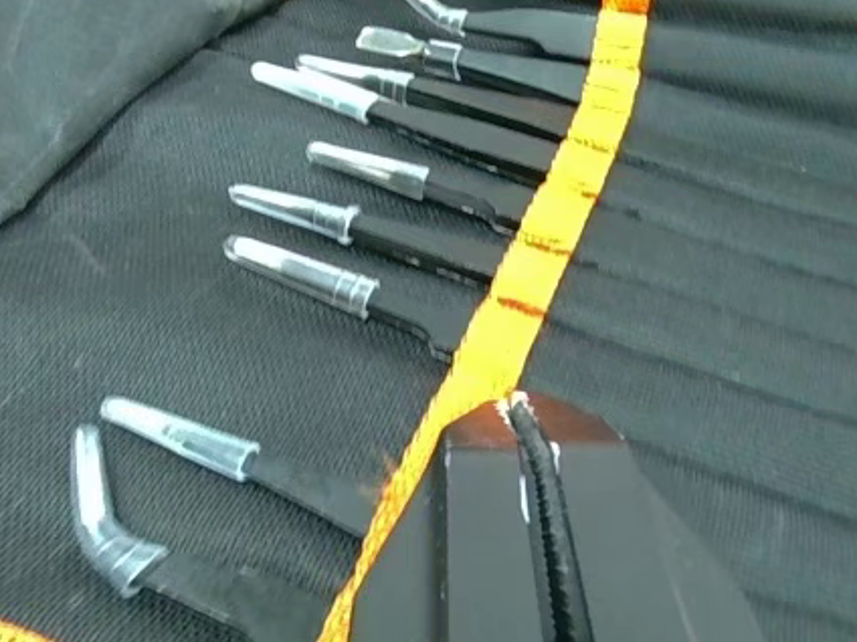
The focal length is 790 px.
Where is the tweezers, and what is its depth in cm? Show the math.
Position in the image: (528, 114)
Edge pixels: (297, 60), (568, 124)
Size in the image = sqrt((568 - 297)^2 + (124 - 60)^2) = 278 px
True size ≈ 5.7 cm
Distance = focal length * true size / size in the image = 790 * 5.7 / 278 = 16.2 cm
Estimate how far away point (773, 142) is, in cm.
14.5
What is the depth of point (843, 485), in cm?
10.3
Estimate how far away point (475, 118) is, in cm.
15.2
